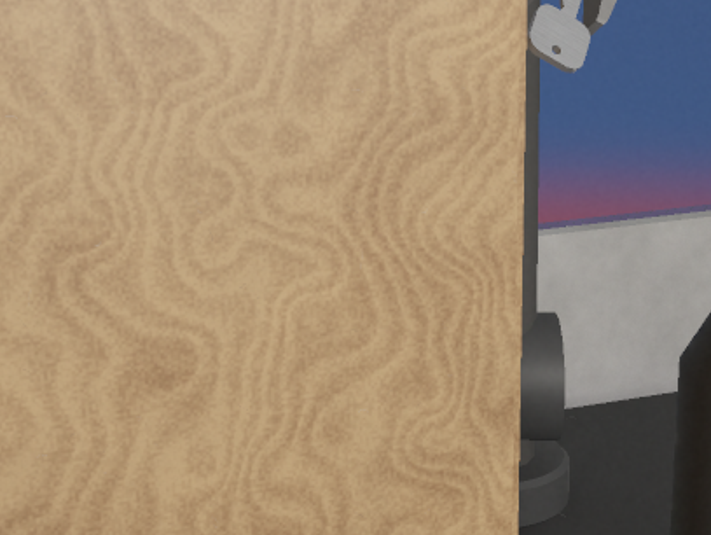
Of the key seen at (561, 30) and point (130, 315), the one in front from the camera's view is point (130, 315).
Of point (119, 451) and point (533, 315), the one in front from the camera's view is point (119, 451).
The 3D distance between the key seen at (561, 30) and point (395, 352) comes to 211 millimeters.
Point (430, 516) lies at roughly 314 millimeters from the camera.
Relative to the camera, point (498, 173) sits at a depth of 297 millimeters.
